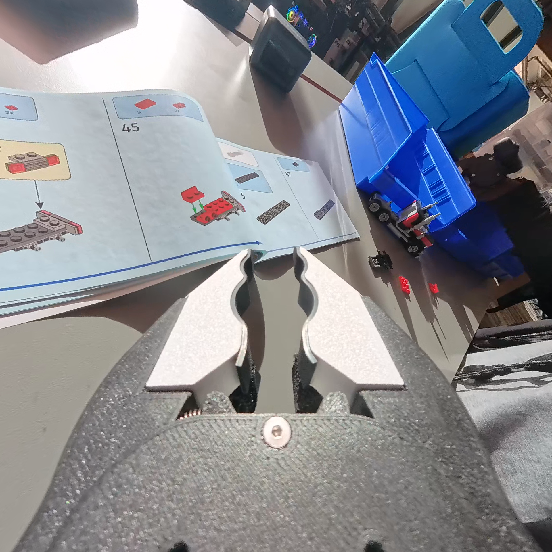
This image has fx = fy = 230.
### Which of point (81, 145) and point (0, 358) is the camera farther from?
My answer is point (81, 145).

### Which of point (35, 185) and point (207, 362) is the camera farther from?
My answer is point (35, 185).

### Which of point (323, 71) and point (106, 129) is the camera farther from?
My answer is point (323, 71).

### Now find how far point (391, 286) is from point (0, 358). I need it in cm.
Approximately 35.0 centimeters.

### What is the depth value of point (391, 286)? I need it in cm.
Looks like 31.7 centimeters.

